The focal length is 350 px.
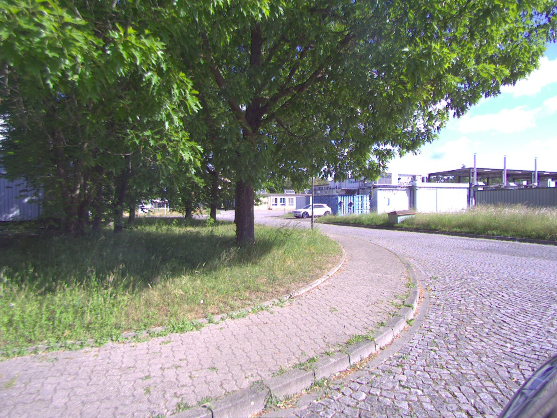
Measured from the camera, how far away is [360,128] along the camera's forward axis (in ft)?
26.7

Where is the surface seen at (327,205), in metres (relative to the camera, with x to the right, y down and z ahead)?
(5.71, -0.41, 41.25)

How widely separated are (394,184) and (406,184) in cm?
211

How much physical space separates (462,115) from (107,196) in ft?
37.3

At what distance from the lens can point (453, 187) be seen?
161ft

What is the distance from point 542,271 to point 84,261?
31.0 ft

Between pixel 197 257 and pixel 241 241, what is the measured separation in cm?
190

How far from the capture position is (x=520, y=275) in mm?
7534

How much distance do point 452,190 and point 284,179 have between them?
48290 millimetres

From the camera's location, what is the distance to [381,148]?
959 centimetres

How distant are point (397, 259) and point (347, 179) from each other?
102 inches

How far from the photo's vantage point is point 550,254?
10.5m

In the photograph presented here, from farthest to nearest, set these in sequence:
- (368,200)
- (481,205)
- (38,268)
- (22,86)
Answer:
(368,200) → (481,205) → (38,268) → (22,86)

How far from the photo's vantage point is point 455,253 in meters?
11.0

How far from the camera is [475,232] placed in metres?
18.3

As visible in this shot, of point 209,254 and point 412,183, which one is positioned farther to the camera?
point 412,183

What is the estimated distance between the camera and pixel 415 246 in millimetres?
12831

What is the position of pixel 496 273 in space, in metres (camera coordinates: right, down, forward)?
(4.81, 1.38, 7.88)

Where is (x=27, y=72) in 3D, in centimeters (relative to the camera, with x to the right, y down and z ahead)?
(-145, -76, 192)

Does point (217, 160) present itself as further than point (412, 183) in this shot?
No

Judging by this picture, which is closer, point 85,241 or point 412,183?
point 85,241

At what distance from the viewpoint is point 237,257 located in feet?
25.4

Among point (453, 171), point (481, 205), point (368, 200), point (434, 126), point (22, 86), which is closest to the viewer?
point (22, 86)
